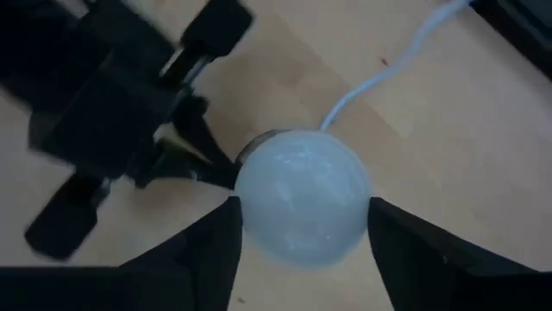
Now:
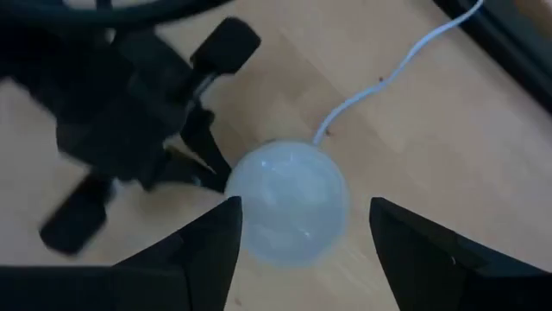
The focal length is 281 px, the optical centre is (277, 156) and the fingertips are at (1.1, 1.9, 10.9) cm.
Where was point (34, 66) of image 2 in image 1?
out of view
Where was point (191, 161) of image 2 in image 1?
[187, 154]
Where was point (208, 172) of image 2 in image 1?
[204, 164]
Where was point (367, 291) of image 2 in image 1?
[377, 292]
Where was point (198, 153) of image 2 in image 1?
[193, 144]
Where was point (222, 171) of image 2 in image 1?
[222, 164]
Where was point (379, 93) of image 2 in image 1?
[385, 80]
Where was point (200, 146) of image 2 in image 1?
[192, 139]
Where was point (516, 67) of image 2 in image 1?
[532, 45]
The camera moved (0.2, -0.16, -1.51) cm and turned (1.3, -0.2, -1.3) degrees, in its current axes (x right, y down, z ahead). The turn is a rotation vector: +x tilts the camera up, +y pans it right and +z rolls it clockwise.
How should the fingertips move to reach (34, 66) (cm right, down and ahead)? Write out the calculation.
Match in image 1: out of view, so can't triangulate
Depth ≈ 13.2 cm
Right of the camera ≈ -11.6 cm
Down from the camera ≈ -4.3 cm
Offset = (right, down, depth) − fingertips = (-11.6, -4.3, 13.2) − (1.1, 1.9, 10.9) = (-12.7, -6.2, 2.3) cm
Between the fingers? no
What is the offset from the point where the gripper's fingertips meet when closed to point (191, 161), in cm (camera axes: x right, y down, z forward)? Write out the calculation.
Match in image 1: (187, 154)
Lens distortion: small
Corrected for the turn = (187, 154) rotated by (-1.3, 0.2, 1.3) degrees = (188, 158)
Disparity in x = 188 − 191 = -3 px, too small to triangulate
Depth ≈ 20.6 cm
Right of the camera = (x − centre x) × depth ÷ focal length = (191 − 277) × 20.6 ÷ 281 = -6.3 cm
Down from the camera = (y − centre y) × depth ÷ focal length = (161 − 156) × 20.6 ÷ 281 = 0.4 cm
Offset = (right, down, depth) − fingertips = (-6.3, 0.4, 20.6) − (1.1, 1.9, 10.9) = (-7.4, -1.5, 9.7) cm
Between the fingers? no
